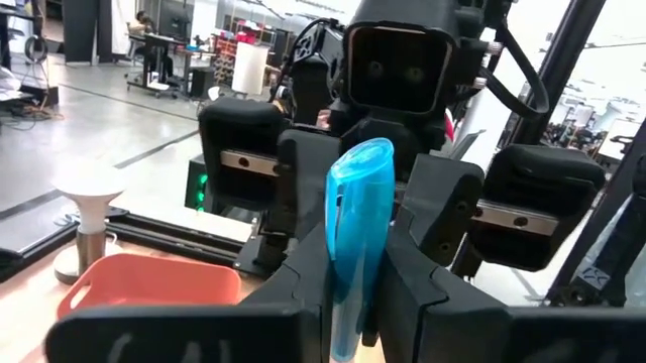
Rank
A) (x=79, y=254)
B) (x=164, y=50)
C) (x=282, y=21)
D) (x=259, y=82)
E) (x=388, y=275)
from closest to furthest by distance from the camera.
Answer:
(x=388, y=275), (x=79, y=254), (x=259, y=82), (x=282, y=21), (x=164, y=50)

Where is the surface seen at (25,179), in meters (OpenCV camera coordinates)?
(-2.166, -0.034, 2.342)

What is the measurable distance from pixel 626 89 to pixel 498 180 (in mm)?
4572

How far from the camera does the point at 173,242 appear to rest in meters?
0.65

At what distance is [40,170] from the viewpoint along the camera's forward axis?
2509mm

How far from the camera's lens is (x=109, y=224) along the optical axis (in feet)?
2.12

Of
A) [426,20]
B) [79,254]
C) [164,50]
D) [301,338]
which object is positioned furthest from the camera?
[164,50]

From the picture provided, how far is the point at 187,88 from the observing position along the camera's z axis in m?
4.93

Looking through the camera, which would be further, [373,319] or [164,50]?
[164,50]

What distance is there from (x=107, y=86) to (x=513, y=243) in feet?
19.92

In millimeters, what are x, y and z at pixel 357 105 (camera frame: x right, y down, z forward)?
(18, -43, 177)

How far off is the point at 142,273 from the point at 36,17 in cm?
489.3

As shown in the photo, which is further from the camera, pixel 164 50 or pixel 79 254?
pixel 164 50

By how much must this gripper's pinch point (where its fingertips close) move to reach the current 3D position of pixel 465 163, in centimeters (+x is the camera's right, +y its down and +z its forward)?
(5.1, -2.8, 3.3)

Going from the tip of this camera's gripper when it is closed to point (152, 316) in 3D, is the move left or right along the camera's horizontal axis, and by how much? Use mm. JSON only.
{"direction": "left", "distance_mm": 28}

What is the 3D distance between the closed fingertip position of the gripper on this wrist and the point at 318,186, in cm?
4.2

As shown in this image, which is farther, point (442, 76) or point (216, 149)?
point (216, 149)

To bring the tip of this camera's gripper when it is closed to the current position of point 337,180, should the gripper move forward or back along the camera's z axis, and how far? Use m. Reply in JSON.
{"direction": "back", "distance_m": 0.038}

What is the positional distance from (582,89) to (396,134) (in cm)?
452.2

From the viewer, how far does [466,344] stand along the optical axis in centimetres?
4.7

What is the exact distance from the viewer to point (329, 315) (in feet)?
0.25

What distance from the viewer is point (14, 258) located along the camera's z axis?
0.50 metres

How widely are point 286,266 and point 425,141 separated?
0.12 m

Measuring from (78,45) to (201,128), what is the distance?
6179mm

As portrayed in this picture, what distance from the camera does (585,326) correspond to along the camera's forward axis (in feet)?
0.12

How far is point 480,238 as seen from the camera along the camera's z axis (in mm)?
177

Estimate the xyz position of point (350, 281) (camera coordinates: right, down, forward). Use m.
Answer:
(0.006, 0.024, 0.080)
